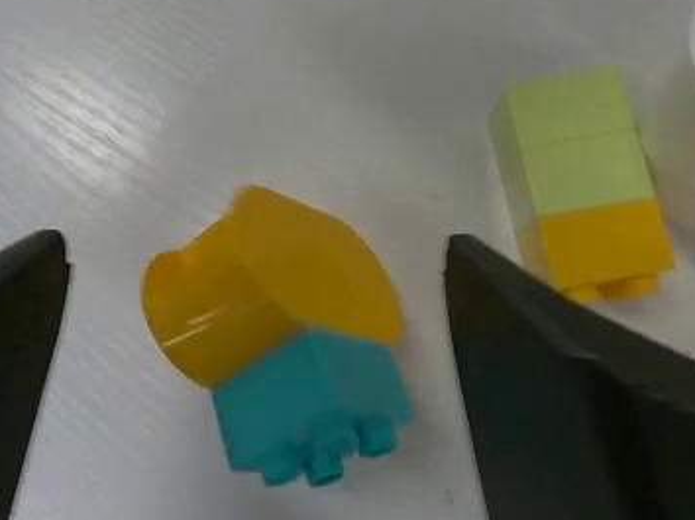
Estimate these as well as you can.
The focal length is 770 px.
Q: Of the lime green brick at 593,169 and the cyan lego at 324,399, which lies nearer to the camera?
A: The cyan lego.
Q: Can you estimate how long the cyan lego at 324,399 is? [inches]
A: 1.9 in.
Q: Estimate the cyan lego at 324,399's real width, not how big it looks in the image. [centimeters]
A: 3.2 cm.
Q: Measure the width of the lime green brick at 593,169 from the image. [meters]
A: 0.019 m.
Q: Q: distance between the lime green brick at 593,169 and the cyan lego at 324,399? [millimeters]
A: 95 mm.
